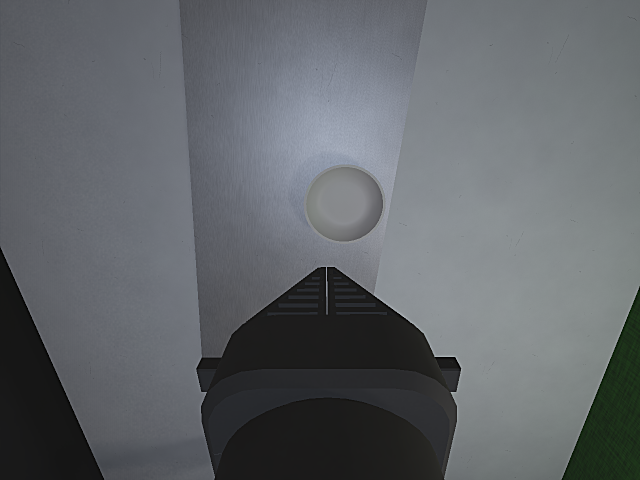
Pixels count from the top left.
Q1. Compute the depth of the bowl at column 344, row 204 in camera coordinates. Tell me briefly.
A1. About 366 mm from the camera.

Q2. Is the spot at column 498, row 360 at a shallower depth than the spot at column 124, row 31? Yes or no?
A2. No.

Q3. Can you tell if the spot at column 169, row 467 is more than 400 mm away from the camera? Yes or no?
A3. Yes.

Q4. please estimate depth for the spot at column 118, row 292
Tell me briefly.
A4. About 427 mm.

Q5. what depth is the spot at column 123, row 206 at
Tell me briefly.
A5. 381 mm or so.

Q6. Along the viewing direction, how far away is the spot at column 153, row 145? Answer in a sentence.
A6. The depth is 353 mm.

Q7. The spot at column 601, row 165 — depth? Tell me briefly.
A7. Approximately 346 mm.

